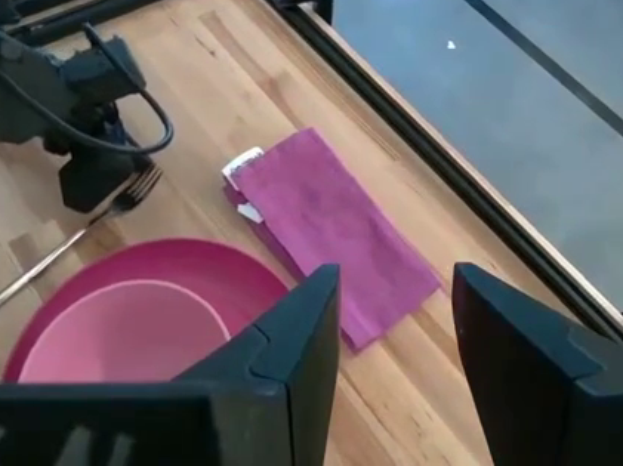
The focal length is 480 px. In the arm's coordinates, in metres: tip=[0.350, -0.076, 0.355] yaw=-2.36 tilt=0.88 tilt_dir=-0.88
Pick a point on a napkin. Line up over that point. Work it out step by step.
Napkin: pixel (326, 227)
Where the gripper would land: (318, 426)
Offset right in the picture ≈ 0.000 m
Offset up in the picture ≈ 0.193 m
Picture right, in the arm's axes = (cos(yaw), sin(yaw)) = (cos(-2.36), sin(-2.36)) = (-0.710, -0.704)
Picture up, in the arm's axes = (-sin(yaw), cos(yaw)) = (0.704, -0.710)
Move = offset right × picture right + offset up × picture up = 0.000 × (-0.710, -0.704) + 0.193 × (0.704, -0.710) = (0.136, -0.137) m
Goal = tip + move = (0.350, -0.076) + (0.136, -0.137) = (0.486, -0.213) m
Distance to move = √(0.136² + (-0.137)²) = 0.193 m
Lined up already (within 0.02 m)? 0.193 ≥ 0.02, so no
